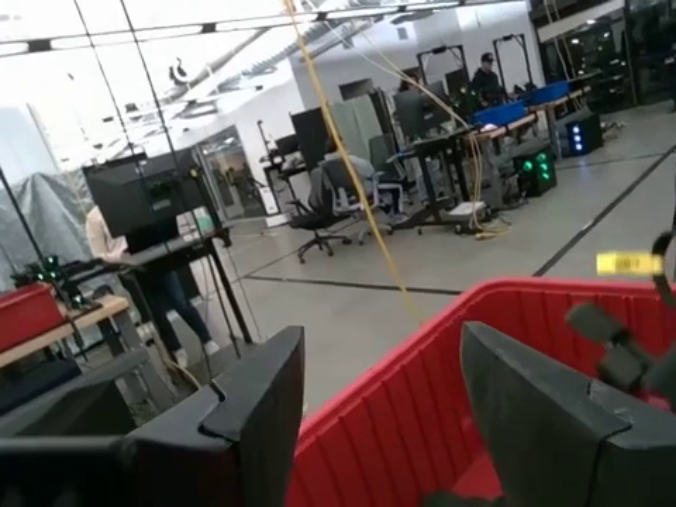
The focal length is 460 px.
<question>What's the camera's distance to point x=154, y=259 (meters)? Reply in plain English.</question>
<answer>The range from the camera to point x=154, y=259 is 2.600 m.</answer>
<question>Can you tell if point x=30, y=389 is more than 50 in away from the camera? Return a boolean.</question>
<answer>True</answer>
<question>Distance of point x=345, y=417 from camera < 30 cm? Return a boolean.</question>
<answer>False</answer>
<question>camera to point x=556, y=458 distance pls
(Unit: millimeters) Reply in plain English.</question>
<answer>The depth of point x=556, y=458 is 66 mm.</answer>
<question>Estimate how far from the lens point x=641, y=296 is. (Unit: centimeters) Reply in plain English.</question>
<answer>The camera is separated from point x=641, y=296 by 48.8 cm.</answer>
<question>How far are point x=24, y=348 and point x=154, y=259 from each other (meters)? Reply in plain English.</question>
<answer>The distance of point x=24, y=348 from point x=154, y=259 is about 0.775 m.</answer>
